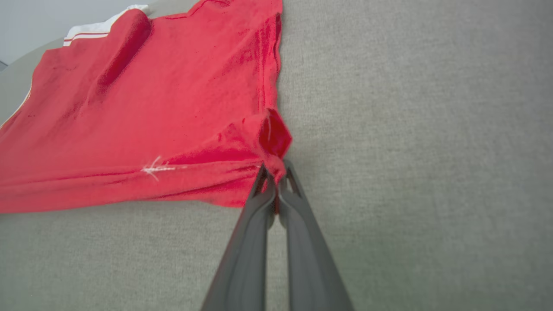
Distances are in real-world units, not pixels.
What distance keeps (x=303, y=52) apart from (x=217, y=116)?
0.100 metres

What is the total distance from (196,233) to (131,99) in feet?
0.555

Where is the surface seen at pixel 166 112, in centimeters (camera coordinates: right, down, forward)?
(-10.6, -3.9, 20.5)

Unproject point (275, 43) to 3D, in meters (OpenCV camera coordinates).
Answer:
(0.000, -0.107, 0.206)

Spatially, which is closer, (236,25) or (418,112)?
(418,112)

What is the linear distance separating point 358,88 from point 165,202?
7.17 inches

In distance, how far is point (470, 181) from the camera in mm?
129

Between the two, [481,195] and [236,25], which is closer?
[481,195]

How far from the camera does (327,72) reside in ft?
0.598

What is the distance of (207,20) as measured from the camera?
0.253 m

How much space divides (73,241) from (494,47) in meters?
0.398

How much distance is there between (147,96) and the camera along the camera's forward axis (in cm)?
22.3

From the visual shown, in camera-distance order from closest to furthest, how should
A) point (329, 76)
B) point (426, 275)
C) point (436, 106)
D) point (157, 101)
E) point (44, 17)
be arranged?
point (426, 275)
point (436, 106)
point (329, 76)
point (157, 101)
point (44, 17)

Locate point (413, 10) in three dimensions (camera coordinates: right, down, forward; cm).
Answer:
(13.0, -13.5, 19.4)

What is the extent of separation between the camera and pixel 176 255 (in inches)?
6.17

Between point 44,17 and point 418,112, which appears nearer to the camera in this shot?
point 418,112

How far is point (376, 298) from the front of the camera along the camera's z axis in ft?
0.395

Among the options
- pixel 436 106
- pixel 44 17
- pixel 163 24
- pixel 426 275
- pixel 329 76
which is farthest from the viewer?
pixel 44 17

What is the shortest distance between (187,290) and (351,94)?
0.627ft

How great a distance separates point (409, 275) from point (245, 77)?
19.4 cm

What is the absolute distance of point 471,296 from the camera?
0.110 m

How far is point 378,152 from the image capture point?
0.148 metres

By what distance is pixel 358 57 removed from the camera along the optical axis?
0.598 ft
